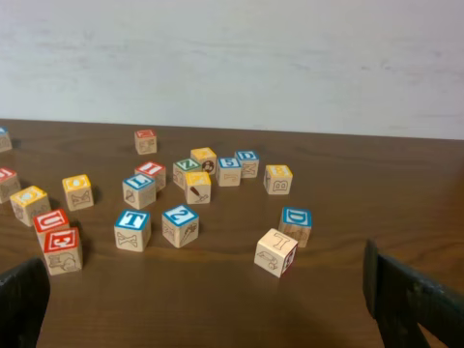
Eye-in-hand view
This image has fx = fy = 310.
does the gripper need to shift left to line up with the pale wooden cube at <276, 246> No.
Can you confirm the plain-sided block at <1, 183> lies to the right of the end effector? No.
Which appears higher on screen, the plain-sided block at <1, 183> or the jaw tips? The plain-sided block at <1, 183>.
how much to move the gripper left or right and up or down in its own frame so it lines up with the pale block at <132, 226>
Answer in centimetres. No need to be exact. Left 7 cm and down 11 cm.
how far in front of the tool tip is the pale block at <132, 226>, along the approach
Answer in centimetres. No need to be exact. Around 19 cm.
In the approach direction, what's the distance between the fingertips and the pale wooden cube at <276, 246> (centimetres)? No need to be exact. Around 18 cm.
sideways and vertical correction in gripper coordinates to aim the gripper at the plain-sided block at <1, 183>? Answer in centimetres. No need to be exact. Left 25 cm and down 10 cm.
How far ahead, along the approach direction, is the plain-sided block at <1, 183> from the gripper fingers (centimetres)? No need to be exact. Around 27 cm.
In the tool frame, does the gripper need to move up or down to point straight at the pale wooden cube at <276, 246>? Down.
